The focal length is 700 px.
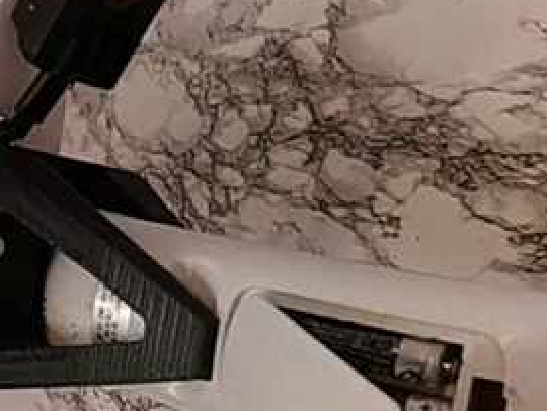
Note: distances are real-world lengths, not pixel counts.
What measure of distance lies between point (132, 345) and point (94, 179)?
0.215 feet

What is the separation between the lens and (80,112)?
0.518 metres

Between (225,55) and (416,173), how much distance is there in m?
0.182

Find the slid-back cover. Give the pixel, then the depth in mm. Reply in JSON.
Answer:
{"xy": [294, 389], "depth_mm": 136}

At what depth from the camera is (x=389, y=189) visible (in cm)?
33.6

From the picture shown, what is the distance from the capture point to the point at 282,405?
136 millimetres

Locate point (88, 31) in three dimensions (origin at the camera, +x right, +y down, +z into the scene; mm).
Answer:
(-54, -49, 192)

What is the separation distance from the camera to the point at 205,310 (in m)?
0.155

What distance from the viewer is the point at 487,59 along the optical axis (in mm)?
344

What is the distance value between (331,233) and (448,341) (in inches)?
8.36

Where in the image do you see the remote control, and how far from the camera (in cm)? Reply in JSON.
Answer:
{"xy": [507, 359], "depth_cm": 12.4}

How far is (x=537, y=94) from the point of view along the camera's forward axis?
0.318 m

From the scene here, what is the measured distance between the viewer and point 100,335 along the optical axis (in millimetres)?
171

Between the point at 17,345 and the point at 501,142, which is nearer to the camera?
the point at 17,345

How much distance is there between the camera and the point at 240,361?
148 mm

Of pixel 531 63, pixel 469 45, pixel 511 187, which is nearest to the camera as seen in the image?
pixel 511 187

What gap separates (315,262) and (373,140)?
0.213m

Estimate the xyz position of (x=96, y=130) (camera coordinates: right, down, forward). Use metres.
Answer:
(-0.128, -0.052, 0.493)

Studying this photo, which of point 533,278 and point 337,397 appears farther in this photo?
point 533,278
